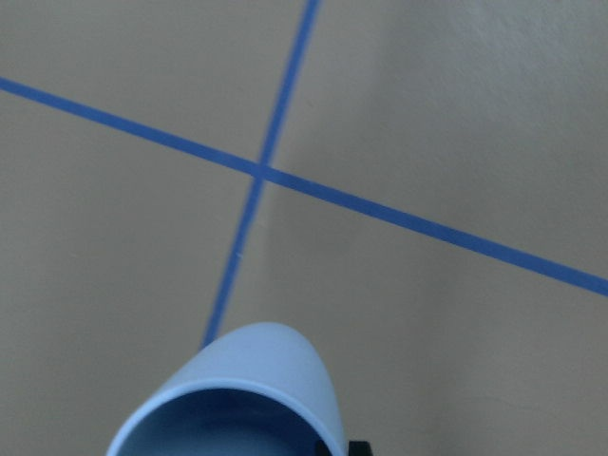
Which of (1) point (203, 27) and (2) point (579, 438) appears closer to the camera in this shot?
(2) point (579, 438)

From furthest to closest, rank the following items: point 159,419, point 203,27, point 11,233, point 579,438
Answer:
point 11,233 > point 203,27 > point 579,438 > point 159,419

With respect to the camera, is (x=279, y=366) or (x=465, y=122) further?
(x=465, y=122)

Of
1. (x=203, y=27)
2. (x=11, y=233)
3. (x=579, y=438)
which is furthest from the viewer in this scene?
(x=11, y=233)

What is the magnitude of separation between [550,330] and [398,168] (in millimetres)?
153

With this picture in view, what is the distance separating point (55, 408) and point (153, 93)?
0.291 m

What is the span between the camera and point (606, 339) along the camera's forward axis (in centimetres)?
29.1

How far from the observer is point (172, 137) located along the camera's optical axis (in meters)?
0.364

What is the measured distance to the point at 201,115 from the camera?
36.0cm

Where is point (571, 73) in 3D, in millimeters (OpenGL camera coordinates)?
(183, 105, -298)

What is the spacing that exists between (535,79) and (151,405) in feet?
1.022

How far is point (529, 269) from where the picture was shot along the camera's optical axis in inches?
11.87

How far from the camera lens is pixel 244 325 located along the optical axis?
1.147ft

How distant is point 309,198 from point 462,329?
14.7 cm

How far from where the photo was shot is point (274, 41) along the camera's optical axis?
13.66 inches

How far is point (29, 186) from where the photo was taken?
398 mm

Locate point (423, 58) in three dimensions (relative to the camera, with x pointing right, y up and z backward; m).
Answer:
(0.087, 0.123, -0.321)

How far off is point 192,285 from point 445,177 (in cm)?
21.6

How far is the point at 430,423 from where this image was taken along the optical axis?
12.47 inches

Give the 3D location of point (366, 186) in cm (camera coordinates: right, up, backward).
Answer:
(4.7, 3.0, -32.9)

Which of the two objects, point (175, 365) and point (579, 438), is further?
point (175, 365)

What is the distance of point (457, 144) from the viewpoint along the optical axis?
0.315 m

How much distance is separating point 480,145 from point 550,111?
0.166 feet
